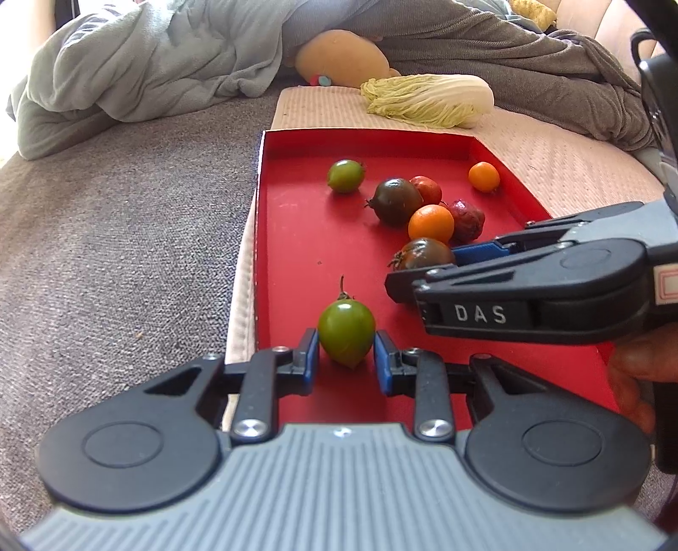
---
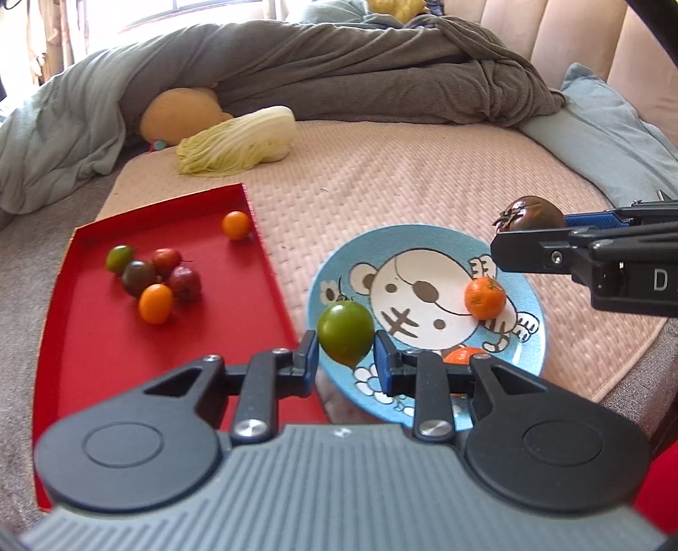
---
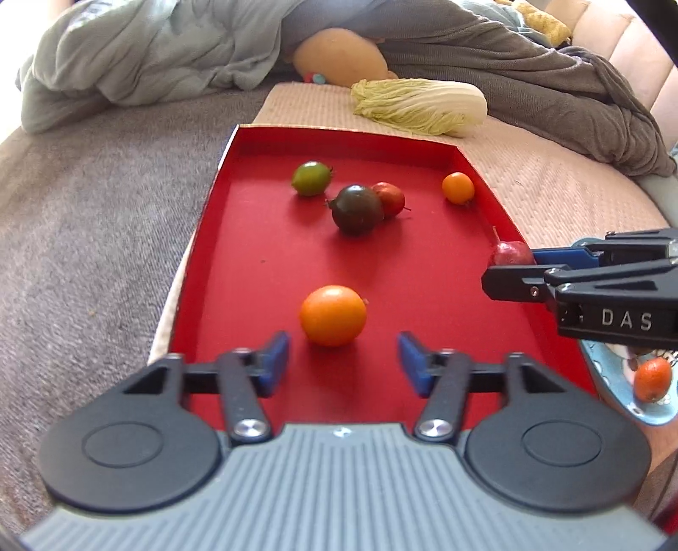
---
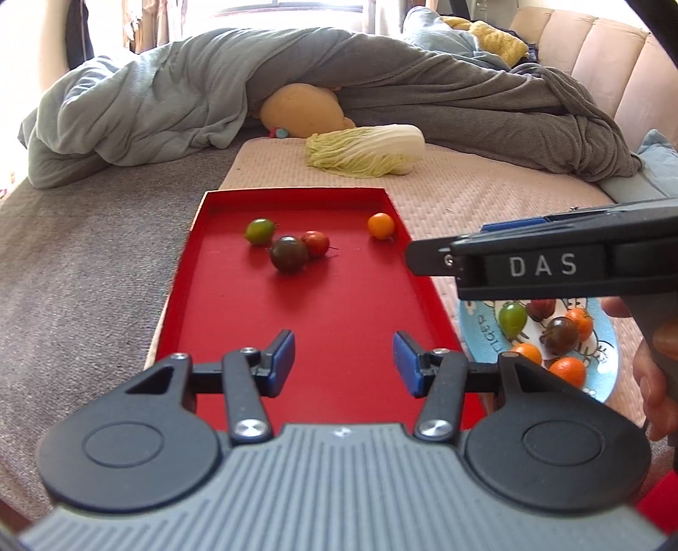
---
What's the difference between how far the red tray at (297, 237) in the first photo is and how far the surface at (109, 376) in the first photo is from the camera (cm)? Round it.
9
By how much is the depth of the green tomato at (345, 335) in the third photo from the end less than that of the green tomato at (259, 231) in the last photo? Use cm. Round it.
20
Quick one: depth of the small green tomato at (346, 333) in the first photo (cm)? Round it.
14
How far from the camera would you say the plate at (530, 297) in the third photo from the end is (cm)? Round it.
25
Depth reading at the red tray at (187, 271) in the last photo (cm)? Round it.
29
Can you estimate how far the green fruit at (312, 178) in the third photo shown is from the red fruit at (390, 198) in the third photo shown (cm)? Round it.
7
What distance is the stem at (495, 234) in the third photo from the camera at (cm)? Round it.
26
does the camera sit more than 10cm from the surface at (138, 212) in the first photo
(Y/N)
Y.
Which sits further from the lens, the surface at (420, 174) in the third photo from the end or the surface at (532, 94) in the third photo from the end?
surface at (532, 94) in the third photo from the end
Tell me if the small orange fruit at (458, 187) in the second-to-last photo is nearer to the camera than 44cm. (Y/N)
Y.
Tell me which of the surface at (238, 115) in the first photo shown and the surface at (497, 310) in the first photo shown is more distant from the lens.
surface at (238, 115) in the first photo shown
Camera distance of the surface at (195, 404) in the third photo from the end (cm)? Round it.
6
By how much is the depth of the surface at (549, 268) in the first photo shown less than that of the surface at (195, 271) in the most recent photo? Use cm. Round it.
23
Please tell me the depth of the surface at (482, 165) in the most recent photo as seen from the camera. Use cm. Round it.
57
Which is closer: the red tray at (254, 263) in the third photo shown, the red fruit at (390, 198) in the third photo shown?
red tray
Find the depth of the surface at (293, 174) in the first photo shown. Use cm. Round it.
29
